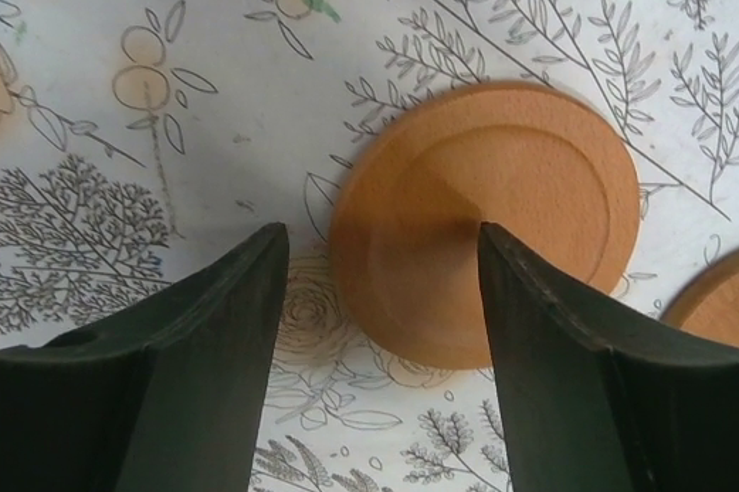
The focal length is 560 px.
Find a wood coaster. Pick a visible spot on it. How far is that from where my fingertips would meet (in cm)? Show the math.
Where the fingertips would meet: pixel (382, 236), depth ≈ 14.9 cm
Wood coaster: pixel (521, 158), depth ≈ 15.1 cm
Forward = object depth - fingertip depth = 15.1 - 14.9 = 0.2 cm
Right of the fingertips ≈ 3.7 cm
Down from the fingertips ≈ -2.1 cm
Total distance = sqrt(forward^2 + right^2 + down^2) = sqrt(0.2^2 + 3.7^2 + (-2.1)^2) = 4.3 cm
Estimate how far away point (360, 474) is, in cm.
19.3
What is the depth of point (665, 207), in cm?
16.9
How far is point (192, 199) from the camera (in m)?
0.14
